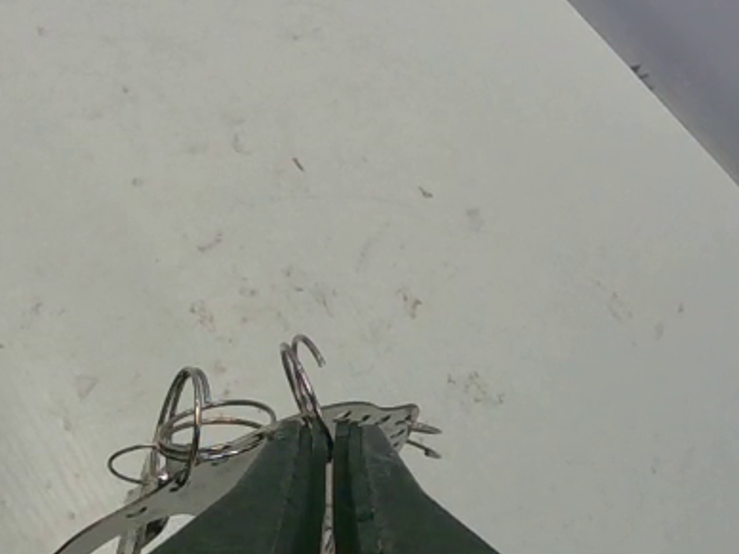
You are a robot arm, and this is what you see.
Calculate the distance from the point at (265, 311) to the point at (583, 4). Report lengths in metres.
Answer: 0.484
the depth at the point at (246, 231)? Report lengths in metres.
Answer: 0.522
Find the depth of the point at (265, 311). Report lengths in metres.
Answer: 0.494
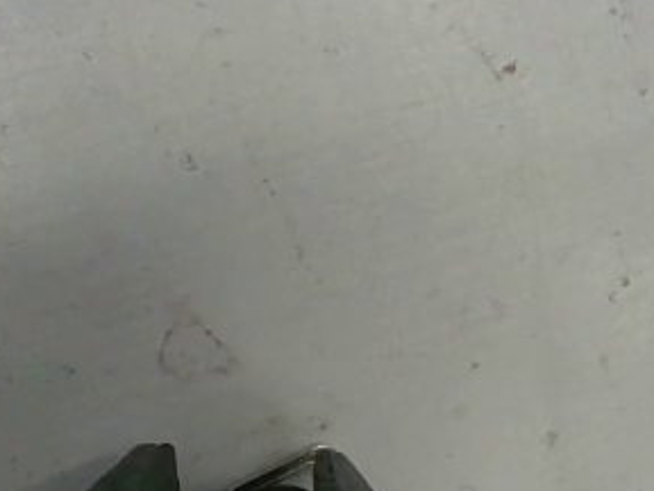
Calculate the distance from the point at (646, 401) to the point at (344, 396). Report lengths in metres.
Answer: 0.065
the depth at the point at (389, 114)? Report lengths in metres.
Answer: 0.165
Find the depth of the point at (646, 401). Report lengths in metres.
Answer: 0.189
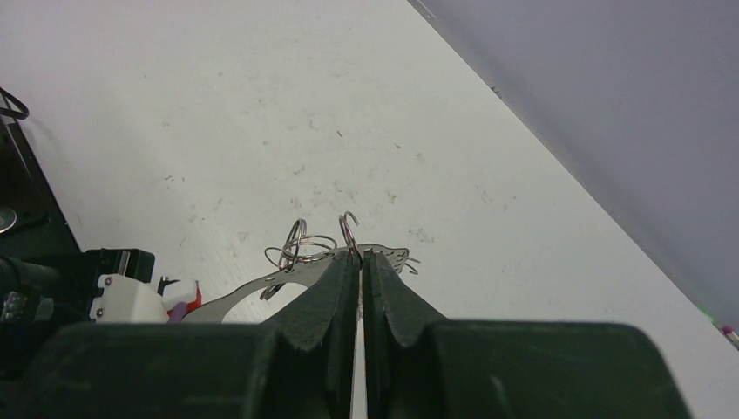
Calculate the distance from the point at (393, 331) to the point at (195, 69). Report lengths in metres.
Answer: 0.579
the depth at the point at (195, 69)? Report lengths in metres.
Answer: 0.541
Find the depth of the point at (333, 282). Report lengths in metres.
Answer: 0.104
